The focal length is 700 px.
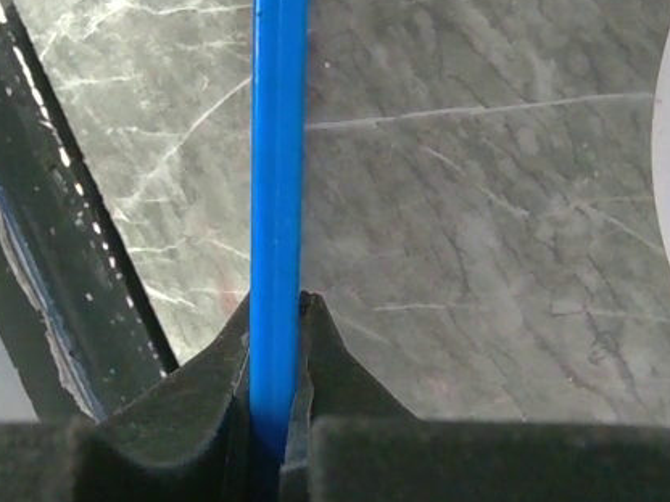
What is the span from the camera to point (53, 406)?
0.408m

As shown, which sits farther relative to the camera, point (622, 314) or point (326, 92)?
point (326, 92)

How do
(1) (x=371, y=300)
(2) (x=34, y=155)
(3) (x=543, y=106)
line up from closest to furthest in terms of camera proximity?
(3) (x=543, y=106), (1) (x=371, y=300), (2) (x=34, y=155)

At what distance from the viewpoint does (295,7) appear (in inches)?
2.98

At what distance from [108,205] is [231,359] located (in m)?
0.271

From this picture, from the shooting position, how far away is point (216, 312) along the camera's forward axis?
1.098ft

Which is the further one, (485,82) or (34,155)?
(34,155)

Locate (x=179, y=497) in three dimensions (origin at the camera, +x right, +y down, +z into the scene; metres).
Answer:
(-0.010, 0.016, 0.045)

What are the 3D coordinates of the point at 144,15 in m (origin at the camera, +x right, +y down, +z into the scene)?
(-0.087, -0.107, 0.309)

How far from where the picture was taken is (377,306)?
29.2 cm

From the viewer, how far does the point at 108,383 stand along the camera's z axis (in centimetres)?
38.4

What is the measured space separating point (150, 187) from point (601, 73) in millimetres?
208

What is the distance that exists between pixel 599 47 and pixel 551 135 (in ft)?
0.107

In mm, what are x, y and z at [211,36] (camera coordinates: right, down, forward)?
(-53, -93, 295)

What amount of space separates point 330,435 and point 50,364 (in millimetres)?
403

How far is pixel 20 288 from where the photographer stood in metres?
0.395

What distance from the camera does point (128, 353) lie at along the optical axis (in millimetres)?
371

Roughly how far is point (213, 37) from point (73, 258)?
15.2cm

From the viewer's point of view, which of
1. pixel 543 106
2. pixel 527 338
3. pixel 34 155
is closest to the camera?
pixel 543 106

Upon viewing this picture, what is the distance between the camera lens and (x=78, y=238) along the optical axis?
0.368 meters

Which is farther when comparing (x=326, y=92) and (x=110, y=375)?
(x=110, y=375)

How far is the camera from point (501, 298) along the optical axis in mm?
266
